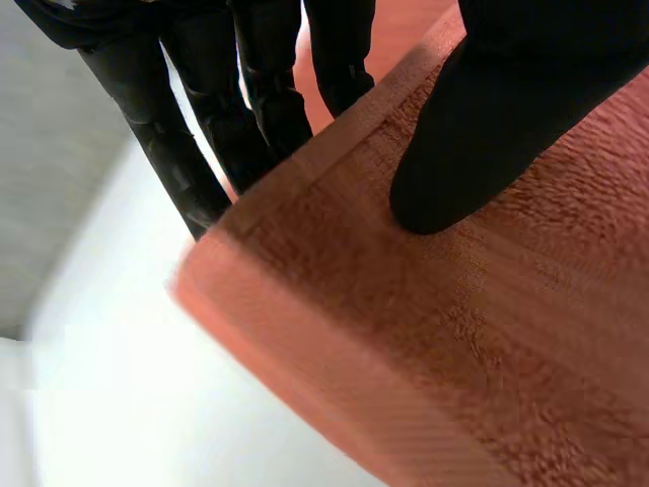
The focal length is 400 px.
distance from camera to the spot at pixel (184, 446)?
about 0.223 meters
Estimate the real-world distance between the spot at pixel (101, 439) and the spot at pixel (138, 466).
about 0.057 meters
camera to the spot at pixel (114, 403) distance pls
about 0.285 meters
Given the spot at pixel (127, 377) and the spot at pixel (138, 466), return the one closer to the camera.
the spot at pixel (138, 466)
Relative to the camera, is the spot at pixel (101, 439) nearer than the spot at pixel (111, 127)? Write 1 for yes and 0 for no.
1
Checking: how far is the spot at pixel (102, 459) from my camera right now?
about 0.265 meters
